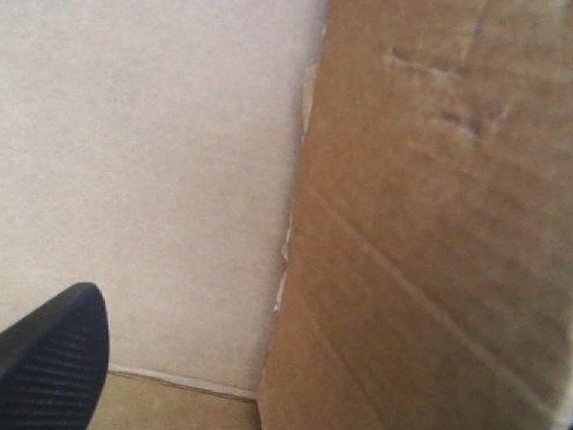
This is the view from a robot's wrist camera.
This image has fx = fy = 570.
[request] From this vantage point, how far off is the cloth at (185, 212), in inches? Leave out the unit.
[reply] No cloth visible.
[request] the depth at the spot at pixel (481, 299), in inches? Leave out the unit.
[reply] 3.6
